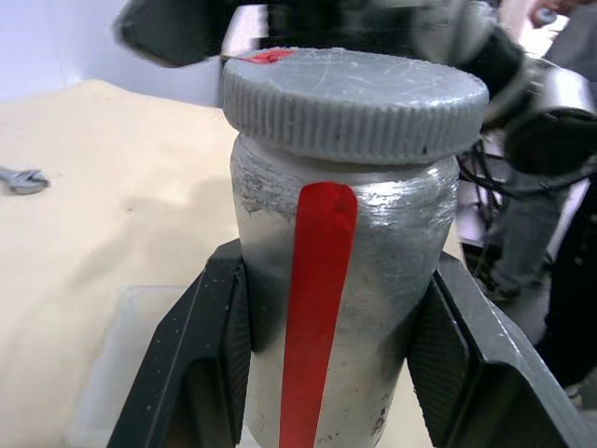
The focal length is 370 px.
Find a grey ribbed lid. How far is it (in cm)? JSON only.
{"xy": [337, 105], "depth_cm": 5.4}
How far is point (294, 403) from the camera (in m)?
0.081
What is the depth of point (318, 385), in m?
0.077
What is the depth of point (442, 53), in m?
0.238
